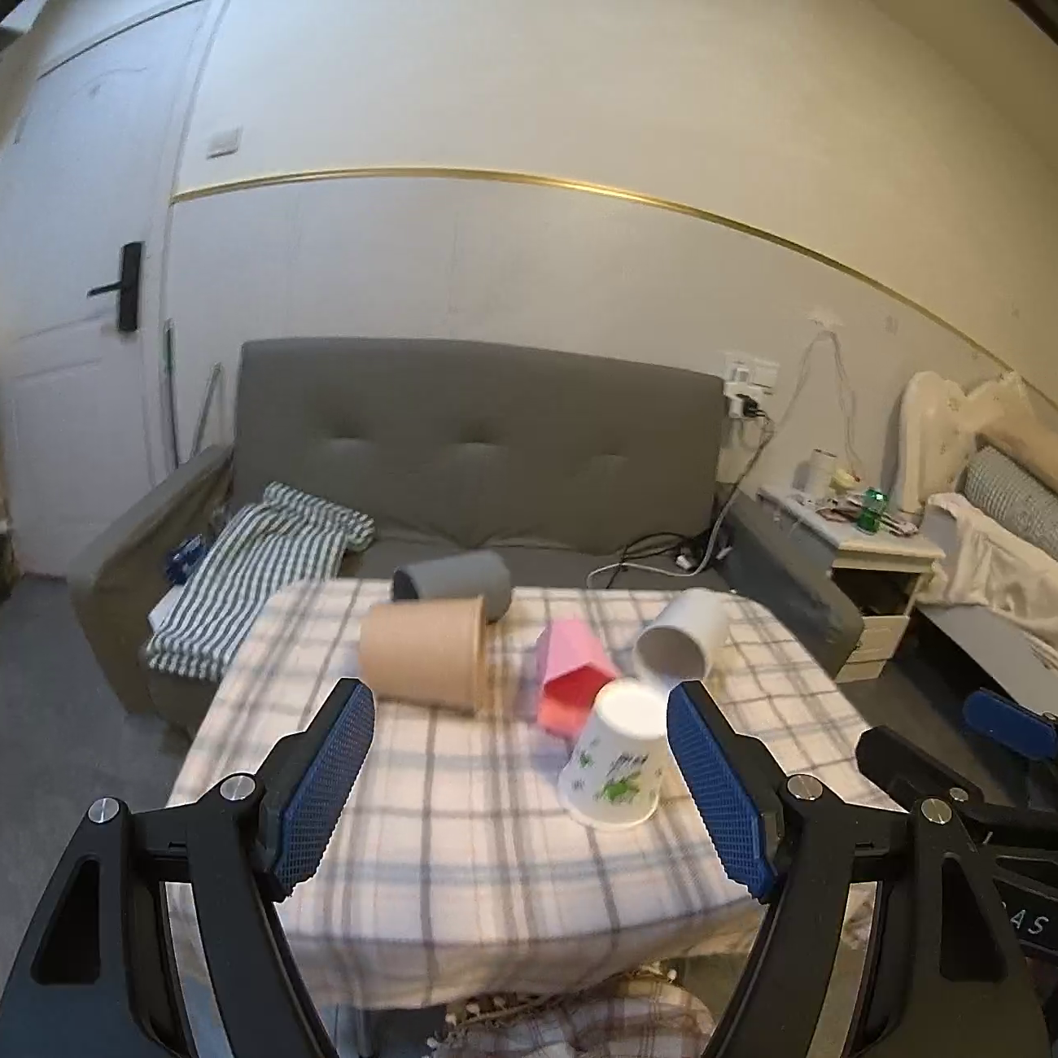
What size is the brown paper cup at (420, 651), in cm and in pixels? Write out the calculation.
Real size ≈ 7.4 cm
Edge pixels: (419, 601), (423, 702)
Apparent size = sqrt((423 - 419)^2 + (702 - 601)^2) = 101 px
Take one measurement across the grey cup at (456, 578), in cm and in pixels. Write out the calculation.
Real size ≈ 10.4 cm
Edge pixels: (403, 566), (511, 591)
Apparent size = sqrt((511 - 403)^2 + (591 - 566)^2) = 111 px
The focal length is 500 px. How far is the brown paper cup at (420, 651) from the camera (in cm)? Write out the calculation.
Distance from the camera = focal length * real size / apparent size = 500 * 7.4 / 101 = 36.6 cm
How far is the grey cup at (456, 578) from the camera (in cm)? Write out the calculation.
Distance from the camera = focal length * real size / apparent size = 500 * 10.4 / 111 = 46.8 cm
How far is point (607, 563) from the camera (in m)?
1.096
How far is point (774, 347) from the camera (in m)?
1.131
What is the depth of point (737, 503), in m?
1.116
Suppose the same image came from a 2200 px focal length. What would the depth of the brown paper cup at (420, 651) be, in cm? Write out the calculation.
Distance from the camera = focal length * real size / apparent size = 2200 * 7.4 / 101 = 161.2 cm
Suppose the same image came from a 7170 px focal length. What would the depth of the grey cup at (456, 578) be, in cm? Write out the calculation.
Distance from the camera = focal length * real size / apparent size = 7170 * 10.4 / 111 = 671.8 cm
